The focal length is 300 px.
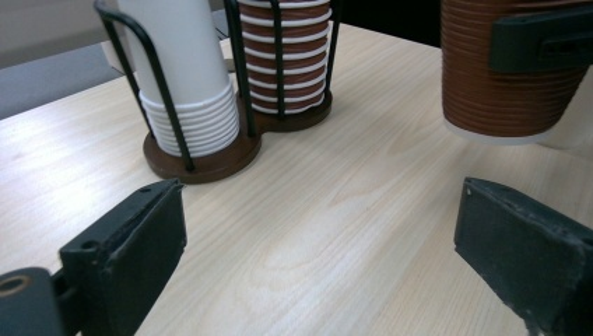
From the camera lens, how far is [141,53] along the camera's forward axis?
0.204m

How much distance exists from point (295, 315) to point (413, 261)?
8.5cm

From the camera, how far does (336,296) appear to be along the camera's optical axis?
7.22 inches

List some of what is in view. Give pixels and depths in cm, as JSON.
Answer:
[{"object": "held cup", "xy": [504, 84], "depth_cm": 15.7}]

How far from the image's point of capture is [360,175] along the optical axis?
260 millimetres

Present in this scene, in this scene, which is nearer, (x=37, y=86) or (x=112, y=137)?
(x=112, y=137)

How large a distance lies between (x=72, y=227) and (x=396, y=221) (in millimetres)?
238

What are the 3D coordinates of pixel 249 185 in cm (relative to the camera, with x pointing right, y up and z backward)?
(-3.8, -1.4, -25.1)

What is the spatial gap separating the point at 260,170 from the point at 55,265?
0.515 ft

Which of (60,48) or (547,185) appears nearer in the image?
(547,185)

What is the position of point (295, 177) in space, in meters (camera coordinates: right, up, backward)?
(0.000, -0.007, -0.258)

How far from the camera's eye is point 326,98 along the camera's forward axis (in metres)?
0.323

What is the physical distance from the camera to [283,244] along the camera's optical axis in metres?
0.210

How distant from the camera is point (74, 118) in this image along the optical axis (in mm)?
326

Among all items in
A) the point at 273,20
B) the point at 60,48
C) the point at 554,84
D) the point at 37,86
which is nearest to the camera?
the point at 554,84

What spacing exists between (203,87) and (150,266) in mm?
177

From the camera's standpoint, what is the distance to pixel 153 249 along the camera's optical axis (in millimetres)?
73

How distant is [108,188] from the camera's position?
0.817 feet
